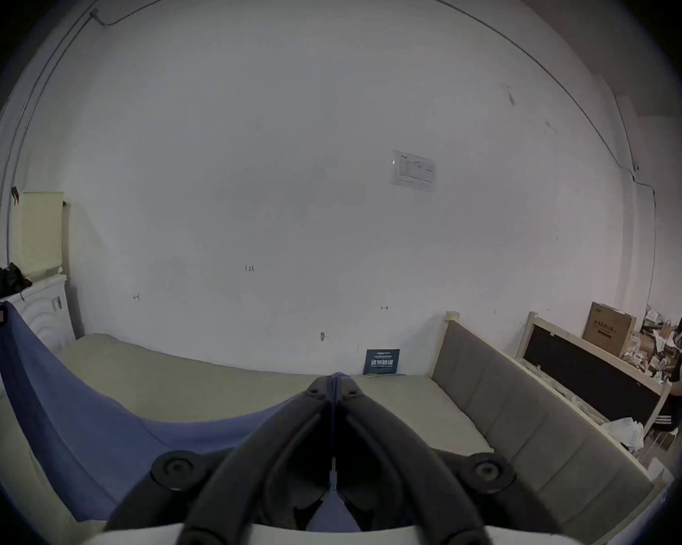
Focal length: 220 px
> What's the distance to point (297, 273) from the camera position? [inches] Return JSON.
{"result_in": 36.1}
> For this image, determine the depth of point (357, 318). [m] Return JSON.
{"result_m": 0.991}
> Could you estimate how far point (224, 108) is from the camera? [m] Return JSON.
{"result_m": 0.739}
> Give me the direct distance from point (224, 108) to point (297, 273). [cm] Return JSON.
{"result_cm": 83.9}
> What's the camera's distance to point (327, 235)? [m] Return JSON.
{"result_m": 0.912}
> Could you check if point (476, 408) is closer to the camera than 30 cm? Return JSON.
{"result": false}
